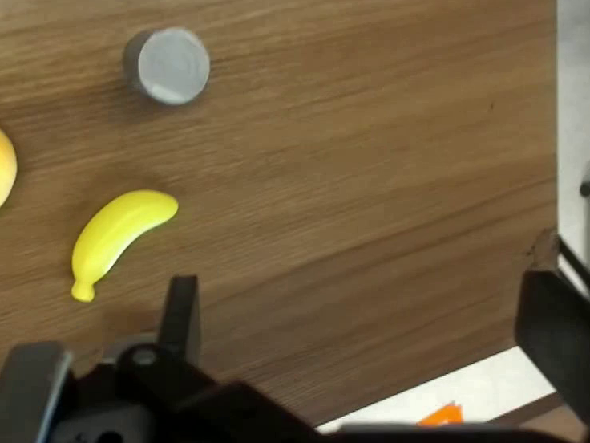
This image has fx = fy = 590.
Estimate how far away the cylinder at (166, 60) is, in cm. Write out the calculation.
Physical size ~ 4.2 cm
Edge pixels: (166, 28), (166, 103)
Size in pixels = 103 - 28 = 75 px
Depth = focal length * physical size / size in pixels = 590 * 4.2 / 75 = 33.0 cm
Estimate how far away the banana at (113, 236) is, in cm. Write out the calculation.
Physical size ~ 8.4 cm
Edge pixels: (74, 277), (158, 191)
Size in pixels = sqrt((158 - 74)**2 + (277 - 191)**2) = 120 px
Depth = focal length * physical size / size in pixels = 590 * 8.4 / 120 = 41.3 cm
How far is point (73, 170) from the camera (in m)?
0.401
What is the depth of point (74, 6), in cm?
37.3
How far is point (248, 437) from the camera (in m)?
0.085
